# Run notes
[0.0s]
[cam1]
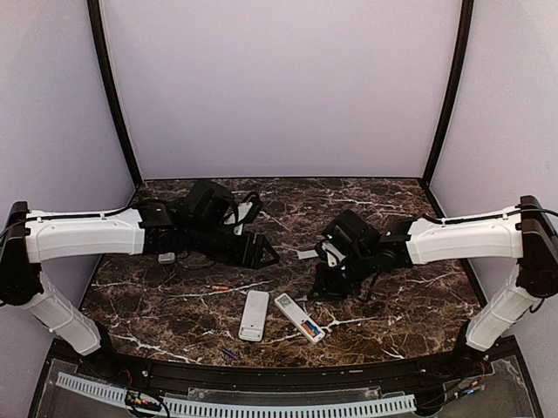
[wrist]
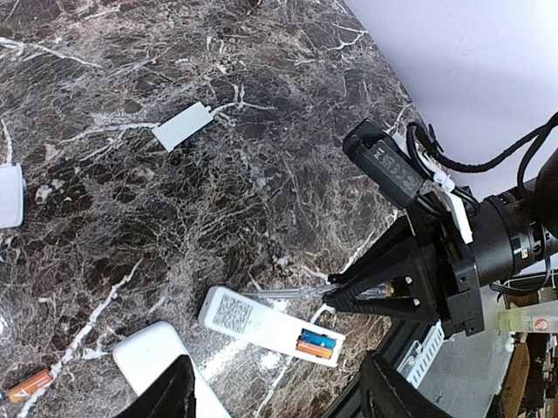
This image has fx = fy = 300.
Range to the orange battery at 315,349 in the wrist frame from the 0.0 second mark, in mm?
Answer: 260 mm
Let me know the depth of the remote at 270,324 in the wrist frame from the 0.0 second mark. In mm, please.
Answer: 246 mm
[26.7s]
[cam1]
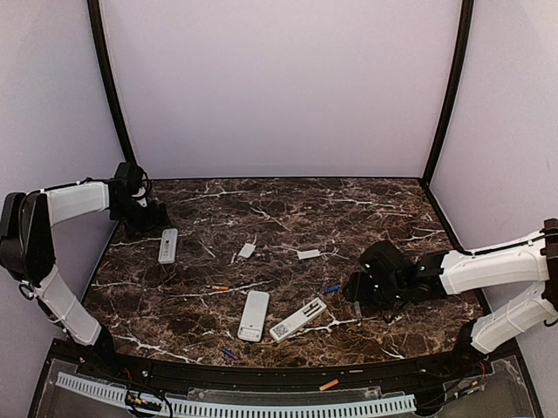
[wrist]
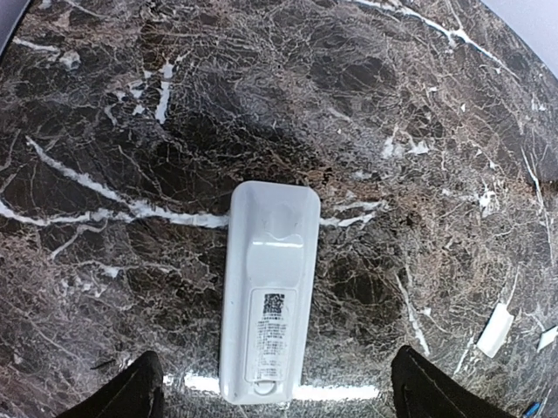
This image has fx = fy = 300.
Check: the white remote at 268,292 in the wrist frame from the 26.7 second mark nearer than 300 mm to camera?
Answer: yep
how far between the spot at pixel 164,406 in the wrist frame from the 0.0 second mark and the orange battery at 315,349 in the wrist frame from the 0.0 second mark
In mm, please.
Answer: 227 mm
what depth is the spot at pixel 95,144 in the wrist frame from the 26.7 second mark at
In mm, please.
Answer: 148 mm
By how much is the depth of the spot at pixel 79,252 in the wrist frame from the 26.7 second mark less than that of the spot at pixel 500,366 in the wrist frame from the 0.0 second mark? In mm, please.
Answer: 398 mm
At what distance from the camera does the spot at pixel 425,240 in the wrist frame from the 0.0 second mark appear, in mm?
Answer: 166 mm
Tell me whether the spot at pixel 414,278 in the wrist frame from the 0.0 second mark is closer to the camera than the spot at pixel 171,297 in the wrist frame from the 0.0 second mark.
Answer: yep
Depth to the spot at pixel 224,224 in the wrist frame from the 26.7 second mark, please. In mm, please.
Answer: 166 mm
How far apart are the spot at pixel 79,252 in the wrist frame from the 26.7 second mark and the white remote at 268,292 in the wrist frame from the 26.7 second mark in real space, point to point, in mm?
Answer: 110 mm
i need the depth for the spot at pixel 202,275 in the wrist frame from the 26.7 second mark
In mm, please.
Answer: 163 mm
